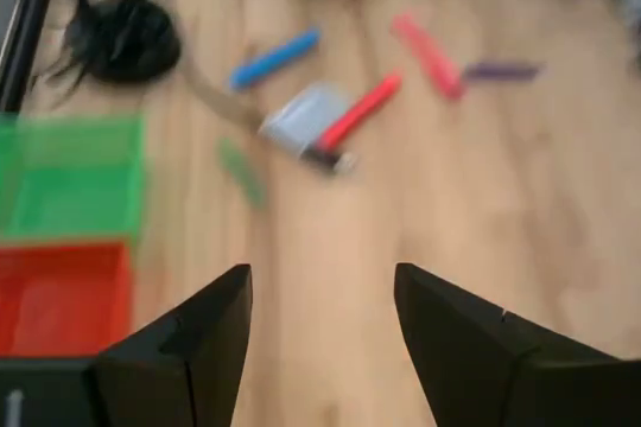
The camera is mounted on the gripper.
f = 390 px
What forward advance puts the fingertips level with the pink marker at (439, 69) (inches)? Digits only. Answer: 14.9
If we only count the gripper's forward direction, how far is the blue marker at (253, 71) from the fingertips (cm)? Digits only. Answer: 35.6
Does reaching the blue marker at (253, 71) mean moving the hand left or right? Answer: left
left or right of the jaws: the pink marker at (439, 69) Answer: right
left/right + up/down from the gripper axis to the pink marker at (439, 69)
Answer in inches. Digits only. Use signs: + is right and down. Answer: (6.3, -2.6)
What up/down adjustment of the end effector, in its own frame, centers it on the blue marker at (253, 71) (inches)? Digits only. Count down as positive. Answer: -2.4
